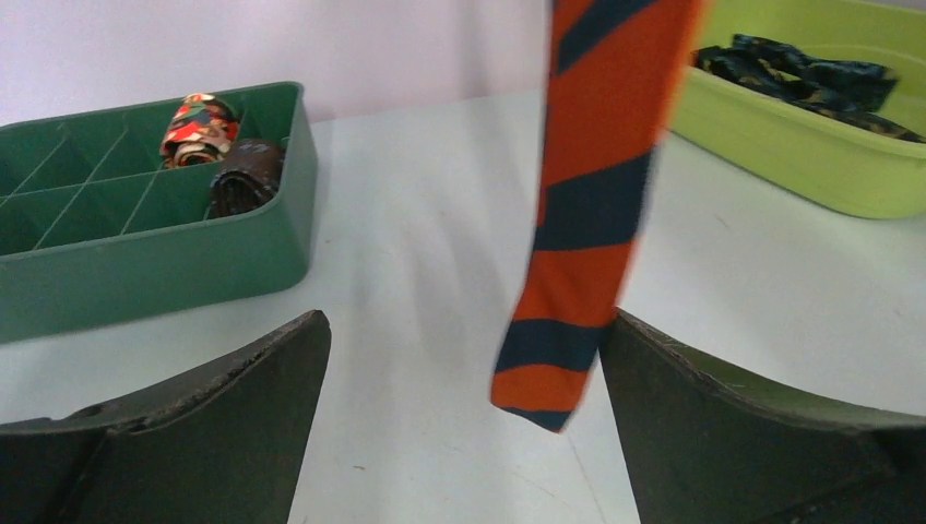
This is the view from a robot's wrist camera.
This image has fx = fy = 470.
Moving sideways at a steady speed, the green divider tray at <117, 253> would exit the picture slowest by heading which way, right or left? Right.
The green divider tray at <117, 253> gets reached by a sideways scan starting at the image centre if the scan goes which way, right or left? Left.
